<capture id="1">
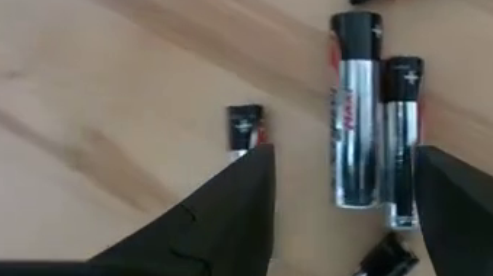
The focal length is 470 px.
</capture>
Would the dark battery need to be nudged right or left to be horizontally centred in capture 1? left
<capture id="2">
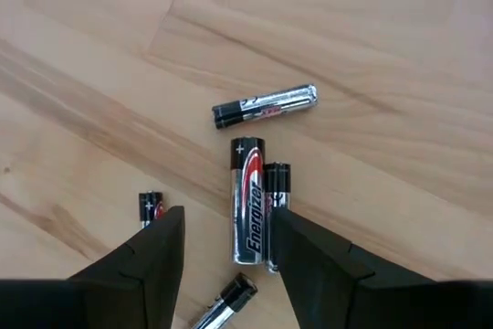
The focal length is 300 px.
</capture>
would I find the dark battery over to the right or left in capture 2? left
